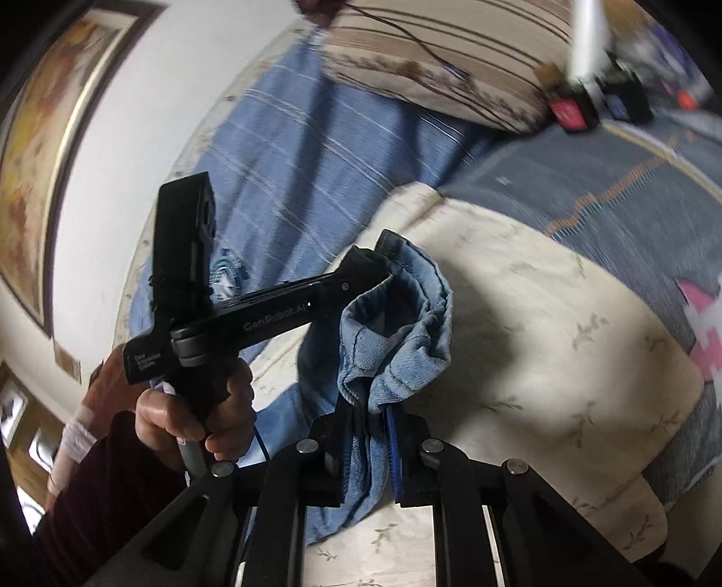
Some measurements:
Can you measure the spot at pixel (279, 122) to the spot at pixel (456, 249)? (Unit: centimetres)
42.5 cm

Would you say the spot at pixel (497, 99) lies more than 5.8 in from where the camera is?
yep

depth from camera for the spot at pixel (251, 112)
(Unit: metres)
0.404 m

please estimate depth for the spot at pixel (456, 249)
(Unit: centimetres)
24.7 cm

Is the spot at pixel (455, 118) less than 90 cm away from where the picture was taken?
yep

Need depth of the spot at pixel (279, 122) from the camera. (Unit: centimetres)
40.9 cm

